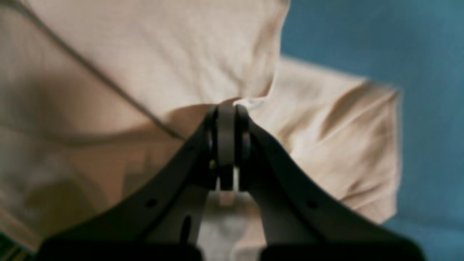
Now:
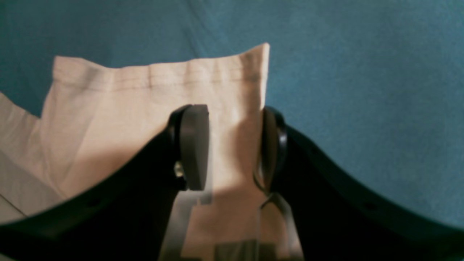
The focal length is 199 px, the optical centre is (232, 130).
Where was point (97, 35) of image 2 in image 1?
out of view
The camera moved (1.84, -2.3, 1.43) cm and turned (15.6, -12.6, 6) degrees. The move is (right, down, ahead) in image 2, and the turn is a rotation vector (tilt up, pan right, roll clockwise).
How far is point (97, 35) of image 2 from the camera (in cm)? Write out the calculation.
Same point in image 1: out of view, so can't triangulate
Depth by eye ≈ 14.9 cm
